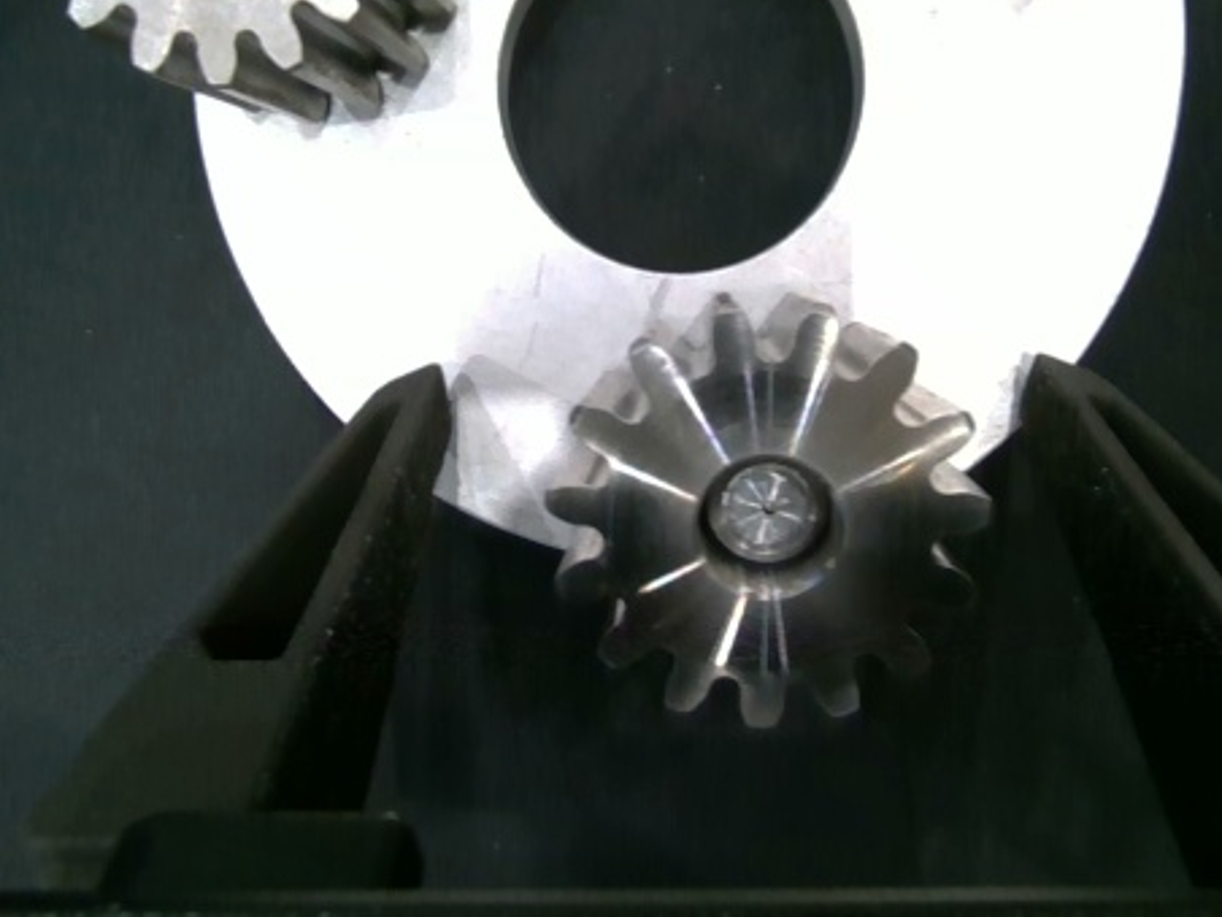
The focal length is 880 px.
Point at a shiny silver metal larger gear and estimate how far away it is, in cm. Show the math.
Position in the image: (769, 499)
Edge pixels: (702, 703), (832, 313)
Size in the image = √((832 - 702)² + (703 - 313)²) = 411 px
True size ≈ 5.1 cm
Distance from the camera = focal length · true size / size in the image = 880 · 5.1 / 411 = 10.9 cm
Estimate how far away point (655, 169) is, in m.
0.128
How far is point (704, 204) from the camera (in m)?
0.128
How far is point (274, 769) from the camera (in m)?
0.068
